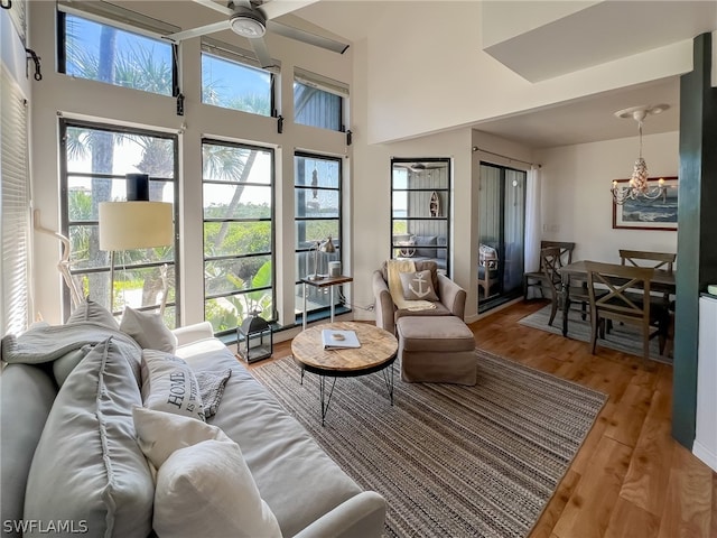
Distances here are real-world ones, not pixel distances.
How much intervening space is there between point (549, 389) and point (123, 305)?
3.74 metres

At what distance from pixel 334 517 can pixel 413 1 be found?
15.7ft

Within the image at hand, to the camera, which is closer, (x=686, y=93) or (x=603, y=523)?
(x=603, y=523)

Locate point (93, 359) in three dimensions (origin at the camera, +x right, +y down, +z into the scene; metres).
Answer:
(-0.91, 0.31, 1.20)

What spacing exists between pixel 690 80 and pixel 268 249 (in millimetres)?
3739

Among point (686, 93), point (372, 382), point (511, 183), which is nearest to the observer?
point (686, 93)

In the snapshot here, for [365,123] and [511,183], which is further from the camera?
[511,183]

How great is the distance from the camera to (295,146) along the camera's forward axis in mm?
4082

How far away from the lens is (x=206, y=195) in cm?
351

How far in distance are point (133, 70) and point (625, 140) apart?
6218mm

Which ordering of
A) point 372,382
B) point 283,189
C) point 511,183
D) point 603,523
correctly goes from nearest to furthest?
point 603,523 < point 372,382 < point 283,189 < point 511,183

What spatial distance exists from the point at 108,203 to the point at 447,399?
277 cm

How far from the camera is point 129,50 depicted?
2.96 meters

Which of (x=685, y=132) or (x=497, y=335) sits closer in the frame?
(x=685, y=132)

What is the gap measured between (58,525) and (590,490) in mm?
2291

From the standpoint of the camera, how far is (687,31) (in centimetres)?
204

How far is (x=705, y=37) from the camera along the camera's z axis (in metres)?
2.01

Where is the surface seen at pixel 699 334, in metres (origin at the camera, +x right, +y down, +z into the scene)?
(2.07, 0.40, 2.12)

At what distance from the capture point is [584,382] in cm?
309

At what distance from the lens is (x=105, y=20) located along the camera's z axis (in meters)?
2.79

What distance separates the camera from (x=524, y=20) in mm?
2182

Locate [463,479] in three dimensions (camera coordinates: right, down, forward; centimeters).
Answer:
(58, 116, 194)

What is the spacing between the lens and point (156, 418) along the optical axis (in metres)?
1.03
